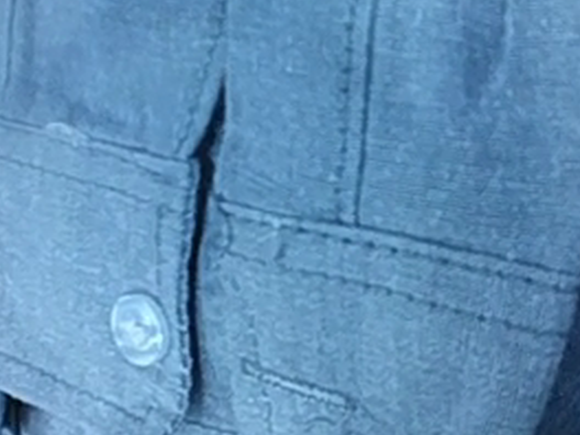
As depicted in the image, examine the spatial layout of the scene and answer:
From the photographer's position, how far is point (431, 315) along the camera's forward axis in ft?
0.288

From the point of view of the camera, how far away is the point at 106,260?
0.117 meters

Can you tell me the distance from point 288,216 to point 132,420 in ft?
0.166

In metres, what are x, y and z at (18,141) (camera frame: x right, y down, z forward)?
(-0.048, -0.012, 0.126)

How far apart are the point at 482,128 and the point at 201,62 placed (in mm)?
44

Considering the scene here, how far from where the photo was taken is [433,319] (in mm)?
88

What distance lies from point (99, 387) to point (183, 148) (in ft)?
0.150

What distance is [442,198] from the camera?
0.086m

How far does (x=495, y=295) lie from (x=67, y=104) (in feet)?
0.251

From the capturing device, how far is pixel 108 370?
0.122 metres

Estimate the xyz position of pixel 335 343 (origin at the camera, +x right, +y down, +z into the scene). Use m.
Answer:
(0.006, 0.016, 0.097)

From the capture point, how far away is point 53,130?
0.121 m

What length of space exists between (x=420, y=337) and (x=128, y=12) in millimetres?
66

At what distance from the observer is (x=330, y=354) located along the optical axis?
0.098 m

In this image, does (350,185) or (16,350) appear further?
(16,350)

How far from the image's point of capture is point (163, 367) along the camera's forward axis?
0.115 meters

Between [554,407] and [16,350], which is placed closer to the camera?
[554,407]

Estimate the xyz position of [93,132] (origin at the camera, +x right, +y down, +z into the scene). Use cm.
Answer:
(-3.2, -1.3, 11.7)

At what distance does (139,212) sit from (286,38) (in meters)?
0.036

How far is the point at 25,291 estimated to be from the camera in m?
0.130
